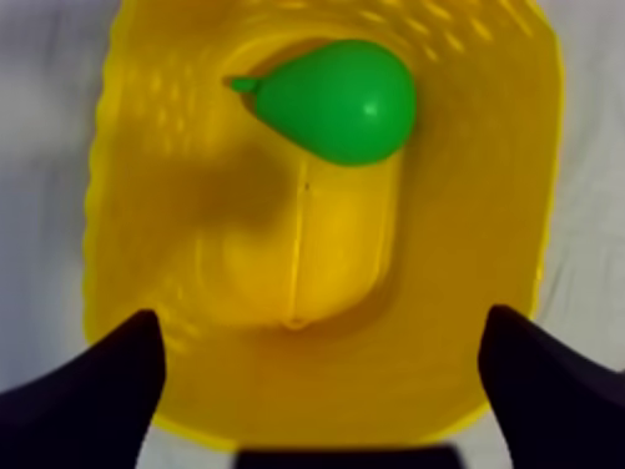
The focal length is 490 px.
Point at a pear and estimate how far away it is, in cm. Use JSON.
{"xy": [341, 99], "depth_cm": 21.6}
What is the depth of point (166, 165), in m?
0.222
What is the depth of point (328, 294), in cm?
29.2
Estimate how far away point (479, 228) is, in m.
0.232
